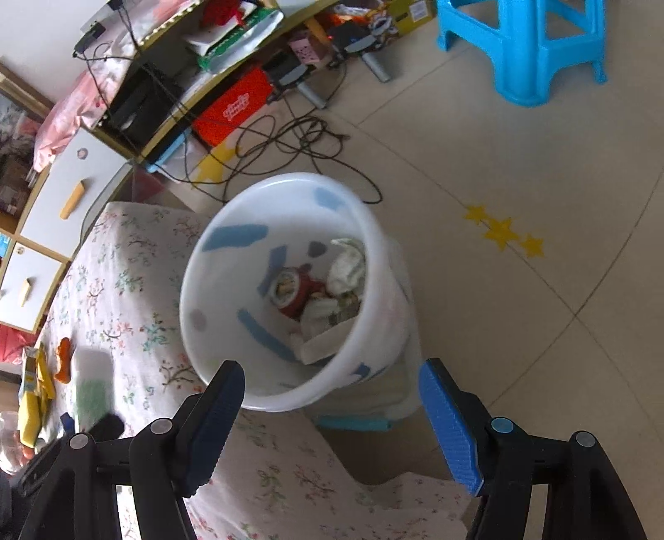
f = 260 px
Ranking pixel (370,196) and pixel (246,220) by depth, the farther comes out as pixel (370,196).
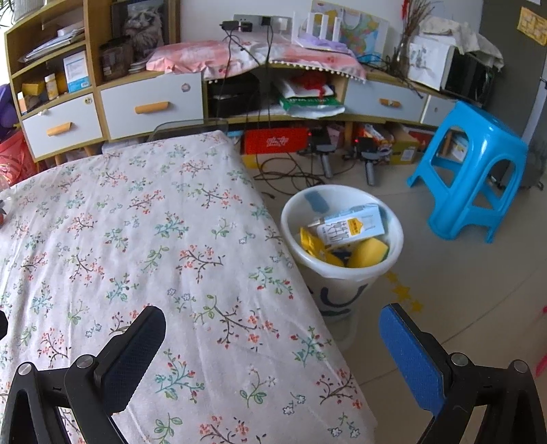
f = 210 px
Ranking pixel (404,350) and pixel (402,166) by depth, the farther comes out as pixel (402,166).
